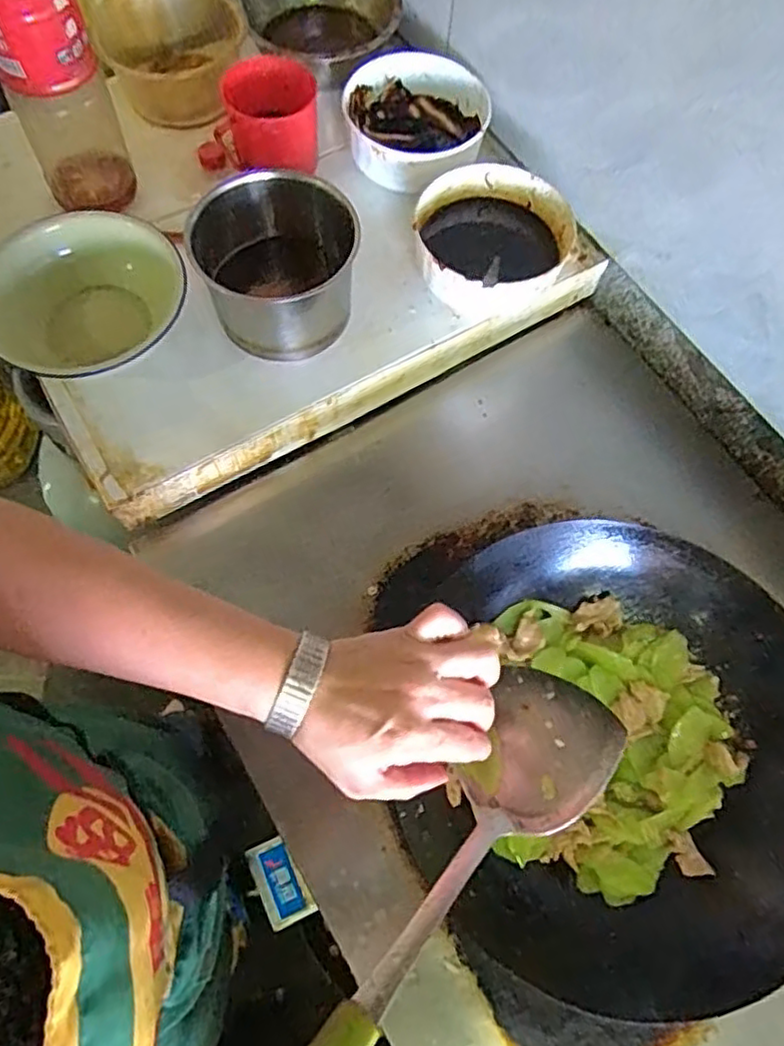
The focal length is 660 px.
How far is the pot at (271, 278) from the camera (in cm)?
68.1
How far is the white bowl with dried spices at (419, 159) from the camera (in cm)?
79.2
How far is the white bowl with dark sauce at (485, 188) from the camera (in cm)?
73.5
